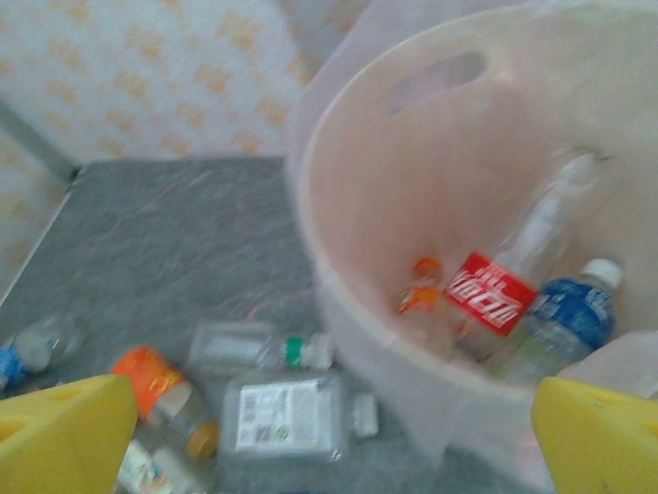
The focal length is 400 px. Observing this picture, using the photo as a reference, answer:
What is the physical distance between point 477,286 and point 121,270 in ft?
1.800

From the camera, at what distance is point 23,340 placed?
0.530 metres

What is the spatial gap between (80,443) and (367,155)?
25.9 cm

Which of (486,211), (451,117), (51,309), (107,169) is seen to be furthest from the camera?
(107,169)

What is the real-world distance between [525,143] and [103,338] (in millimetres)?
590

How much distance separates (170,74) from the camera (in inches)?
22.67

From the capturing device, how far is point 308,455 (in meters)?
0.387

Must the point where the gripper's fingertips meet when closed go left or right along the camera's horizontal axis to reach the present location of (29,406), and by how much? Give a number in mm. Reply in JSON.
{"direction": "left", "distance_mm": 57}

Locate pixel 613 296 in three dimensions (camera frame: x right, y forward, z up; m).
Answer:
(0.244, 0.346, -0.046)

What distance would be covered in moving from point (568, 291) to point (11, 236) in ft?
2.942

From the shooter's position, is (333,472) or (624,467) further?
(333,472)

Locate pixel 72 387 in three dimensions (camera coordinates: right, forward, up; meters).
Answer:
(-0.055, 0.084, -0.030)

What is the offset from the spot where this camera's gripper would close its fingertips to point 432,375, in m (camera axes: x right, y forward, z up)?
(0.041, 0.072, -0.019)

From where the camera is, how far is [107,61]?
57.6cm

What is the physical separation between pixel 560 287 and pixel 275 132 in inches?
18.21

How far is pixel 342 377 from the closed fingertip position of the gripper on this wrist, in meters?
0.359

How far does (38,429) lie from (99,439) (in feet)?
0.060

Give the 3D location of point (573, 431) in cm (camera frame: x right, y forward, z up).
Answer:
(4.8, 7.9, -3.7)

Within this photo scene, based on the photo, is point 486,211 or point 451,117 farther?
point 486,211

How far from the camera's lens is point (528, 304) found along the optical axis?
12.45 inches

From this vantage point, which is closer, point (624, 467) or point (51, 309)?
point (624, 467)

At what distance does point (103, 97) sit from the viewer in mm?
641

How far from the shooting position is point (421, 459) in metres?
0.407

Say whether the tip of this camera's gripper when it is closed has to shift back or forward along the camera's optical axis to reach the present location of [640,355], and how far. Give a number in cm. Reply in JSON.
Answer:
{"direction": "forward", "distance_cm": 7.7}

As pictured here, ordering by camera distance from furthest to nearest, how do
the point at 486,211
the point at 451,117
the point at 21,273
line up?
the point at 21,273 > the point at 486,211 > the point at 451,117

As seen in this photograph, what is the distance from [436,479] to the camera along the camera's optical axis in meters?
0.395

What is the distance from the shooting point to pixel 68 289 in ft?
2.090
